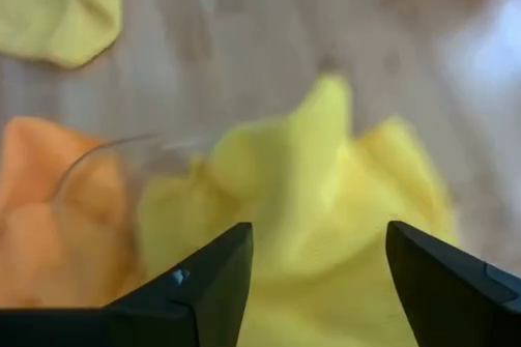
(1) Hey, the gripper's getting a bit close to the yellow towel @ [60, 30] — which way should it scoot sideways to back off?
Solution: right
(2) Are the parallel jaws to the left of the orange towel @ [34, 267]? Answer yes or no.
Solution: no
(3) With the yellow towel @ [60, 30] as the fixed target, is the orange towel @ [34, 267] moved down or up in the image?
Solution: up
